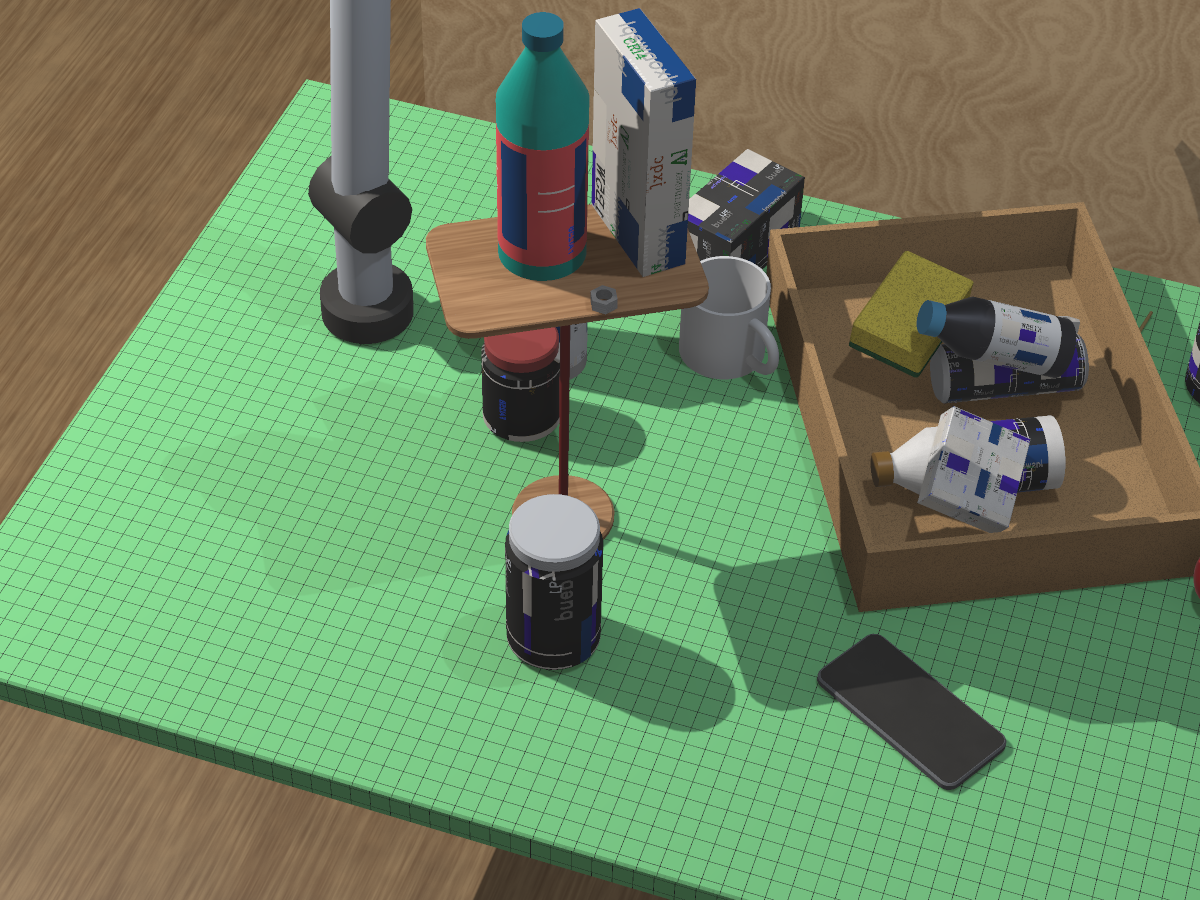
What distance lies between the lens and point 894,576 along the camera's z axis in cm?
203.6

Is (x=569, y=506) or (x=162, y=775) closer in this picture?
(x=569, y=506)

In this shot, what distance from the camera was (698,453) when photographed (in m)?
2.186

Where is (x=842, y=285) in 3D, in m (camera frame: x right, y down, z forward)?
(0.230, -0.156, 2.336)

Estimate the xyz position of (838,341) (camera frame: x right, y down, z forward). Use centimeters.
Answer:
(22.1, -10.0, 228.4)

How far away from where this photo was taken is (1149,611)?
2070mm

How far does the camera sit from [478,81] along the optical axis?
9.570 ft

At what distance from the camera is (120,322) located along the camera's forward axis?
328.3cm

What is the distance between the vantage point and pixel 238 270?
2339mm

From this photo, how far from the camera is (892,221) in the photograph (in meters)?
2.292

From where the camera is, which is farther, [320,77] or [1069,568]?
[320,77]

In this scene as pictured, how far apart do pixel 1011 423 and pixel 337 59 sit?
0.654 metres

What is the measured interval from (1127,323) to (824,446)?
1.002ft

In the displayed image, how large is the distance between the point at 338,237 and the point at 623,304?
42.0 cm

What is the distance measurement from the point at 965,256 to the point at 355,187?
58.8 centimetres

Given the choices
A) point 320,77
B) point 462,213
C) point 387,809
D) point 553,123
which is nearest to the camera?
point 553,123

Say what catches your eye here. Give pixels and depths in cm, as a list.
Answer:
- phone (912, 711): 198.2 cm
- nut (602, 304): 186.9 cm

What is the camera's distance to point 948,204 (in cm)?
281.3
